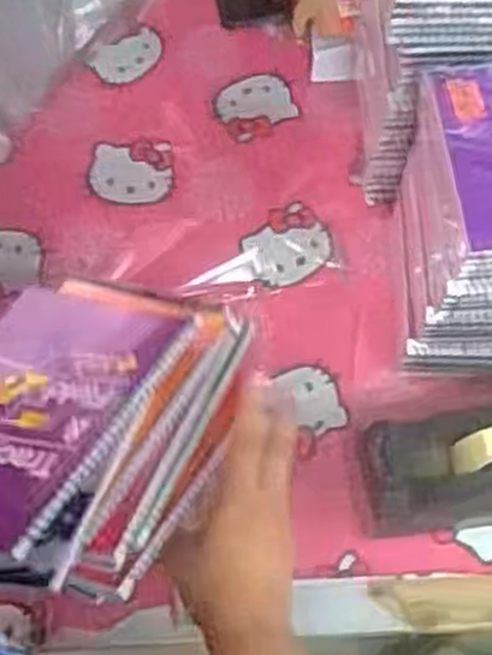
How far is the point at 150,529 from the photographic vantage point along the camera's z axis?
603mm

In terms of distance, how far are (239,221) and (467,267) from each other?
283 millimetres

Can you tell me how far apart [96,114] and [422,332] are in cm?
39.8

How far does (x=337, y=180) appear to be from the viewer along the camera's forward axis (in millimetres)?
884

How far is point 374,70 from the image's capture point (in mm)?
893

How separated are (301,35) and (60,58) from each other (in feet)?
0.787

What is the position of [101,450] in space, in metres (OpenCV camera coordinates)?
(-0.083, 0.070, 0.572)

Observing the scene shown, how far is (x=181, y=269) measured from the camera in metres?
0.843

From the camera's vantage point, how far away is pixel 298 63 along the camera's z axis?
0.930 metres

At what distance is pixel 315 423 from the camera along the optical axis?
792 mm

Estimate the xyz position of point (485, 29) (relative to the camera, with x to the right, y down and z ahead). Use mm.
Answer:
(174, -217, 659)

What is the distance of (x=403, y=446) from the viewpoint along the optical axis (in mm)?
707

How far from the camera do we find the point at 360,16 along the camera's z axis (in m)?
0.891

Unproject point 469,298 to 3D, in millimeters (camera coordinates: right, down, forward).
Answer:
(162, -21, 675)

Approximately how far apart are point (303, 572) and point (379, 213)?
329 millimetres

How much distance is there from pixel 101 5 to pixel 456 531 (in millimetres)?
608

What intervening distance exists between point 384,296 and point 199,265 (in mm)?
168

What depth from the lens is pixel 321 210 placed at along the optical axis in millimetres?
873
